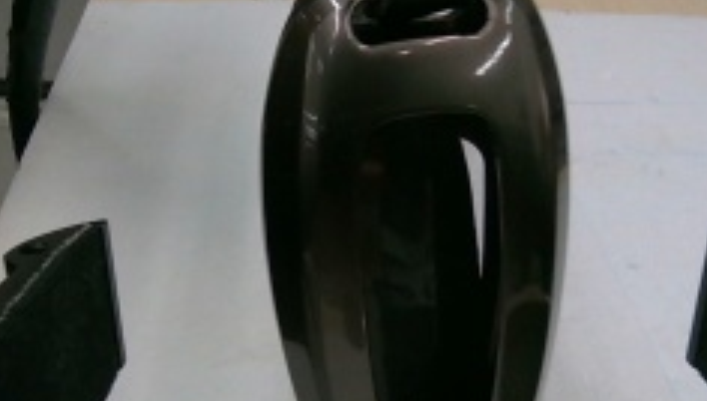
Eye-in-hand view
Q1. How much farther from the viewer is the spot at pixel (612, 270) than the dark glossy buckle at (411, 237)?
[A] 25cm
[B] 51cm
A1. A

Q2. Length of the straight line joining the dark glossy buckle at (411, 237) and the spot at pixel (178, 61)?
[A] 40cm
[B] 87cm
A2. A

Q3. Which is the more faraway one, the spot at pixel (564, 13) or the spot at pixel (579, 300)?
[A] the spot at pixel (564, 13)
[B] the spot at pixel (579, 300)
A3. A

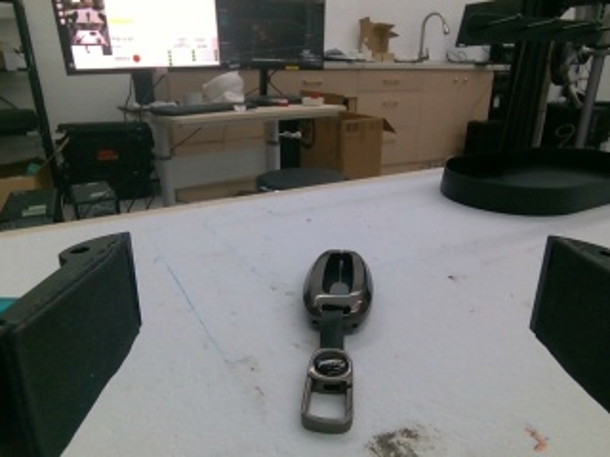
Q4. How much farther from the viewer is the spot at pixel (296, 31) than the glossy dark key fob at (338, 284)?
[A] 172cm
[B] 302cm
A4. A

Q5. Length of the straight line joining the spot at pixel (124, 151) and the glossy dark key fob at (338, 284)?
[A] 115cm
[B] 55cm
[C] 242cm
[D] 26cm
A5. C

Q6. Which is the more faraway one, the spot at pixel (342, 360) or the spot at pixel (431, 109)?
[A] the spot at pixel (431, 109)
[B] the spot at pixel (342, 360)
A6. A

